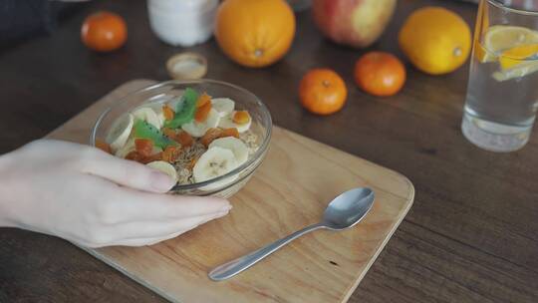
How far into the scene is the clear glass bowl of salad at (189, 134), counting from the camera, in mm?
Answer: 696 mm
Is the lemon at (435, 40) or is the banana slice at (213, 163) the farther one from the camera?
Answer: the lemon
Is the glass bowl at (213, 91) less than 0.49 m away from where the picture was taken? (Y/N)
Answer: N
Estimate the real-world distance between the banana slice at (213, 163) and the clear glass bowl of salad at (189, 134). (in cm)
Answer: 5.3 cm
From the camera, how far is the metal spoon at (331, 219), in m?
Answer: 0.661 m
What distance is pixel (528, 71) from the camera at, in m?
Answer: 0.685 m
